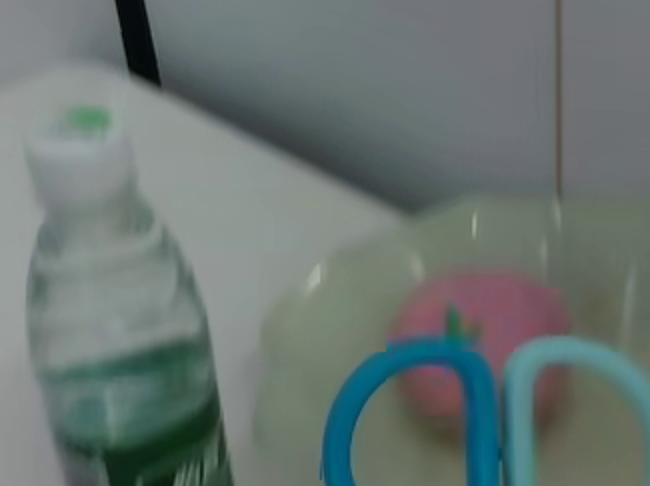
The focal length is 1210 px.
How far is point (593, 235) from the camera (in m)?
0.52
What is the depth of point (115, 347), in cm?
38.2
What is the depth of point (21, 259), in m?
0.66
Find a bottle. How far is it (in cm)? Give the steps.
Location: (121, 343)
Endpoints: (40, 386), (209, 344)
Apparent size = √((209 − 40)² + (386 − 344)²) = 174 px
Actual size ≈ 5.7 cm
Depth = focal length × actual size ÷ apparent size = 1210 × 5.7 ÷ 174 = 39.6 cm
